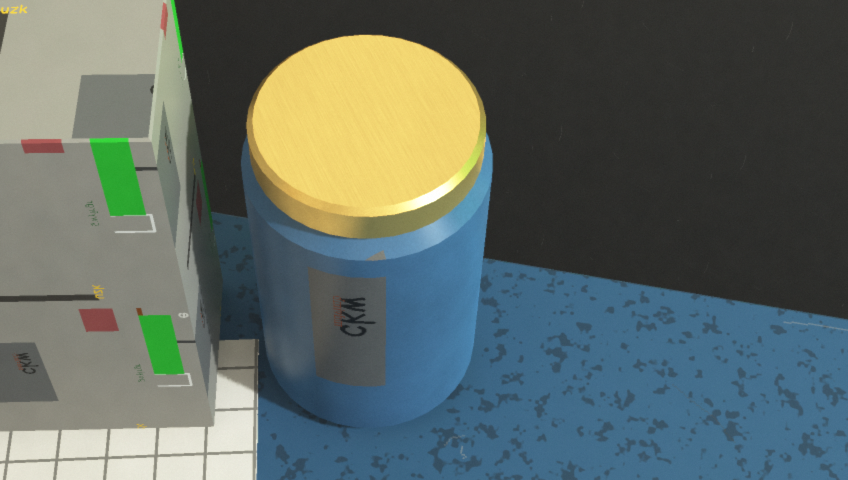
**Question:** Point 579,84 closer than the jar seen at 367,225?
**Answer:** nope

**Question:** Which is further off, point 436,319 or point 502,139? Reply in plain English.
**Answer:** Point 502,139 sits farther back.

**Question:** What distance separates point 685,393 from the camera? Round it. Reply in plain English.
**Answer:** The depth is 20 inches.

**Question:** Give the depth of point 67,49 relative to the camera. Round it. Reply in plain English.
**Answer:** About 15 inches from the camera.

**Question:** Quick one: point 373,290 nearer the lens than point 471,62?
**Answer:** yep

